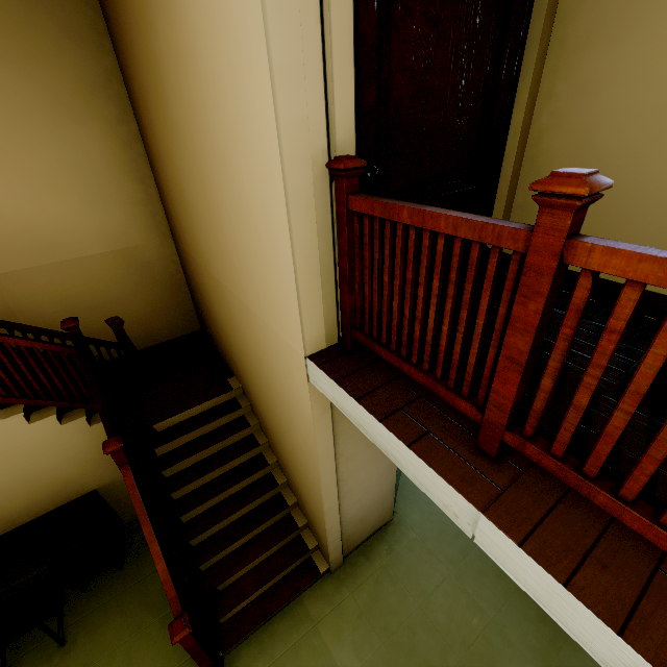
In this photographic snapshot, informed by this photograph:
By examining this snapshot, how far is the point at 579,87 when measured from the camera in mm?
2146

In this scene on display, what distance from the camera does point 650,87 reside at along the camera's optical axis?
1897mm

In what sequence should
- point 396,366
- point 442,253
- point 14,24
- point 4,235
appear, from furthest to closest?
1. point 4,235
2. point 14,24
3. point 396,366
4. point 442,253

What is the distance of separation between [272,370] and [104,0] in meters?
3.79

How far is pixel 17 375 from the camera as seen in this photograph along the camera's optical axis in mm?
3039

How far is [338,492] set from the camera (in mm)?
3115

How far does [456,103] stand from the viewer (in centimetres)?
212

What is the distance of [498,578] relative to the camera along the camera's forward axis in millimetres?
3588

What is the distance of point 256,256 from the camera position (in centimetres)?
217

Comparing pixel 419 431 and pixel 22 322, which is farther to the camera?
pixel 22 322

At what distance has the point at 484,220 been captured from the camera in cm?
111

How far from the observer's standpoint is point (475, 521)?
126 centimetres

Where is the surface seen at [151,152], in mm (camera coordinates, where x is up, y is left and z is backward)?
(2036, 2048, -3756)

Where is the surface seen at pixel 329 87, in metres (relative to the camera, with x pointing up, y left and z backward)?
(1.12, 0.02, -1.52)

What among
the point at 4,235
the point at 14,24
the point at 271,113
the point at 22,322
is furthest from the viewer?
the point at 22,322

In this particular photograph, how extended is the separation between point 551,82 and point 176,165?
9.89 feet

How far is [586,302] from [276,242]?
143cm

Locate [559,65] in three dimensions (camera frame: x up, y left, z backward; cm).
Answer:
(176, -148, -219)

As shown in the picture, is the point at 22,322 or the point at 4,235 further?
the point at 22,322

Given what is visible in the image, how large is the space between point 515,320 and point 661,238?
1.82 meters

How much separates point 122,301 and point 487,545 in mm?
4946

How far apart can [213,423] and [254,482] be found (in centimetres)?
84

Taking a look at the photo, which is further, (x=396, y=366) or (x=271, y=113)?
(x=396, y=366)
